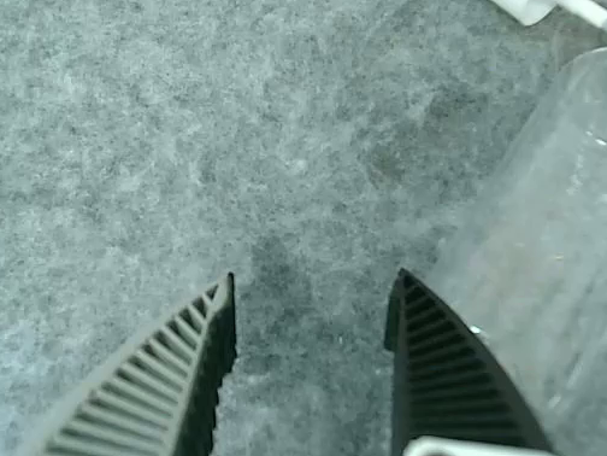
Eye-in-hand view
Of the spot at pixel (177,31) and the bottle located at (565,216), the one farther from the camera is the spot at pixel (177,31).
From the lens, the spot at pixel (367,194) is about 6.5 inches away.
Along the camera's viewing axis, the spot at pixel (457,428) is 3.3 inches out.
